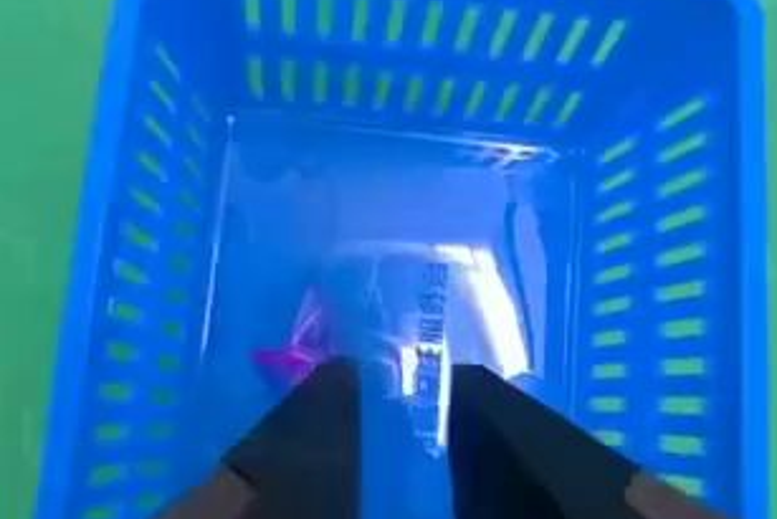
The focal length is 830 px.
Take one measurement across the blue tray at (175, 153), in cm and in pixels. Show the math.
Physical span ≈ 11.1 cm
Edge pixels: (67, 289), (765, 363)
Span in the image = √((765 - 67)² + (363 - 289)²) = 702 px
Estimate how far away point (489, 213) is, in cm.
19.1
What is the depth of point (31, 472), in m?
0.179
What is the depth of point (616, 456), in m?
0.076
